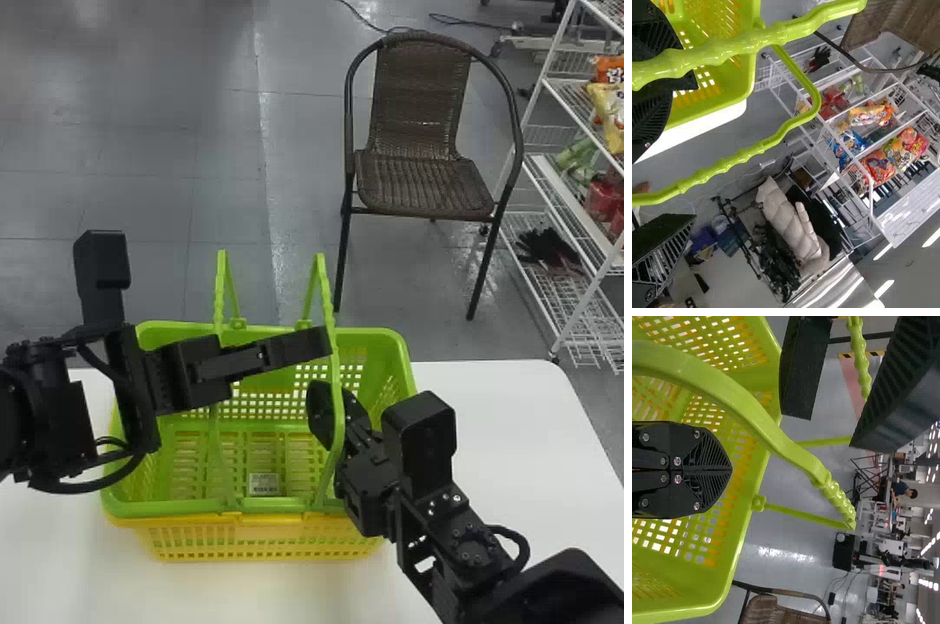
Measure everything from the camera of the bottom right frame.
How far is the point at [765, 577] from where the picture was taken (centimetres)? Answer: 222.8 cm
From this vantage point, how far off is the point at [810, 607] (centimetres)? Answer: 335.2 cm
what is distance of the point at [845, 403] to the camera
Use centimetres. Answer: 427.2 cm
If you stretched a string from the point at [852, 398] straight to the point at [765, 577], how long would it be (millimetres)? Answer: 3540 mm
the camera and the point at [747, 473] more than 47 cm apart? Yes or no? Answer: no
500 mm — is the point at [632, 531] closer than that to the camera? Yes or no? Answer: yes
